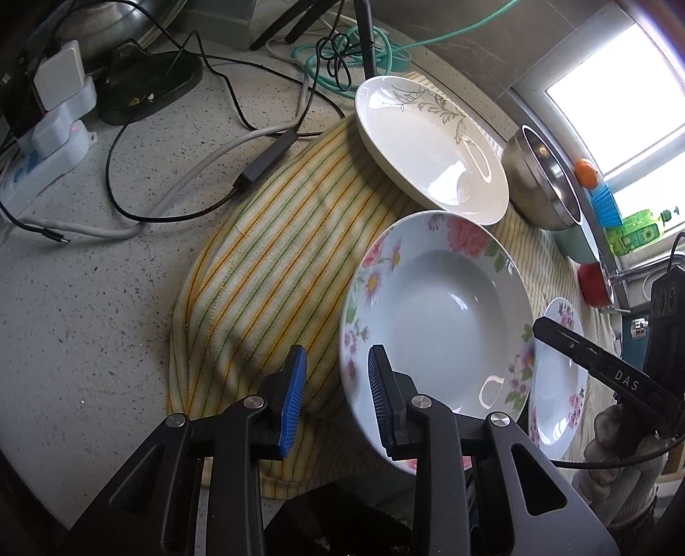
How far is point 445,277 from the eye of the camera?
0.177 meters

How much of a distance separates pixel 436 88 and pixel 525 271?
29.2 cm

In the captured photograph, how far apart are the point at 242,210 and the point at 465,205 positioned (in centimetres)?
19.2

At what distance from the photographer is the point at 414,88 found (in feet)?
0.725

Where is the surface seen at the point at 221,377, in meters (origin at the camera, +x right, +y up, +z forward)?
(-0.067, -0.054, 0.135)

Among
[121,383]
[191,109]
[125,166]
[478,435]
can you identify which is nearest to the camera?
[478,435]

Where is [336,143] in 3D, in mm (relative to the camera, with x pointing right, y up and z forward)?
(-1, 113, 189)

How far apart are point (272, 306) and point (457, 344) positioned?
0.132m

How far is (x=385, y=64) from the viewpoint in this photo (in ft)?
0.974

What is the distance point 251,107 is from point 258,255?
0.176m

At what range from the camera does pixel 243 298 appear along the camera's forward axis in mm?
140

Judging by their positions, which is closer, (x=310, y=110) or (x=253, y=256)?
(x=253, y=256)

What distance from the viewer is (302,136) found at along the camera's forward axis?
0.700 ft

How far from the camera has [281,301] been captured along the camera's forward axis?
5.81 inches

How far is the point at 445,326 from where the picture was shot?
6.83 inches

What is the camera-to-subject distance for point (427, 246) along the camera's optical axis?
0.546 ft

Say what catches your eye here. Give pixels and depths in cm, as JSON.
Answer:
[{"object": "deep floral plate", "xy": [437, 317], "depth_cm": 17.2}, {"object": "striped yellow cloth", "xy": [266, 257], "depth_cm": 15.0}]

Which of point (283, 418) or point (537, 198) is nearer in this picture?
point (283, 418)
